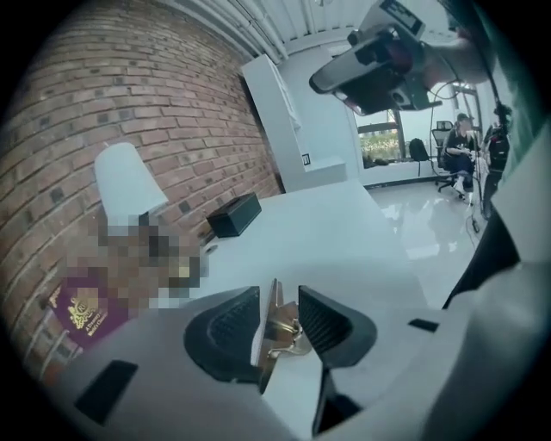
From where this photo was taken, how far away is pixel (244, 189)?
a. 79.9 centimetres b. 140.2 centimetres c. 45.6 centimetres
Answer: a
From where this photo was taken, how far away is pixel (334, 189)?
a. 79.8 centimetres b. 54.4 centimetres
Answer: b
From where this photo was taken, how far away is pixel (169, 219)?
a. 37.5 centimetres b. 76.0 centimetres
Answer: a
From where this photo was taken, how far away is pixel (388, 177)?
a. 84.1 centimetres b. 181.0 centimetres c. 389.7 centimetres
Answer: b
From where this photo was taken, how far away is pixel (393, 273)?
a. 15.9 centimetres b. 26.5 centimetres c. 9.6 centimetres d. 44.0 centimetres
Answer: a
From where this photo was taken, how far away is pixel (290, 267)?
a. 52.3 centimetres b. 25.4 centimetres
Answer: b
